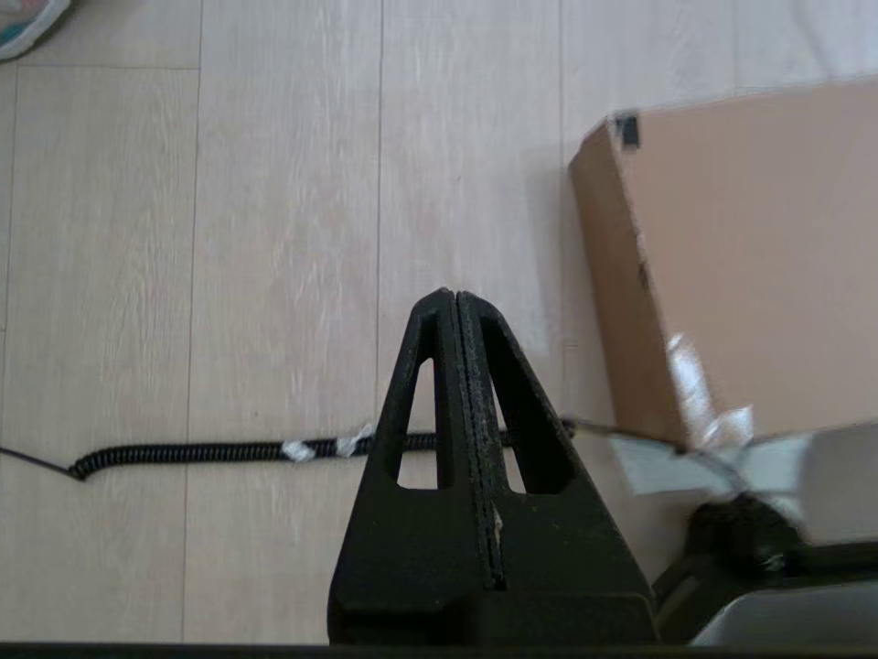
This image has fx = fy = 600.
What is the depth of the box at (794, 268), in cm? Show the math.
True span: about 28.4 cm
Opposite edges: (767, 94), (819, 429)
Apparent span = sqrt((819 - 767)^2 + (429 - 94)^2) = 339 px
Depth = focal length * true span / apparent span = 600 * 28.4 / 339 = 50.3 cm
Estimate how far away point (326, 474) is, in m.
0.600
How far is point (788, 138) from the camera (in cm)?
49.7
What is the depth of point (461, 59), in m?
0.637
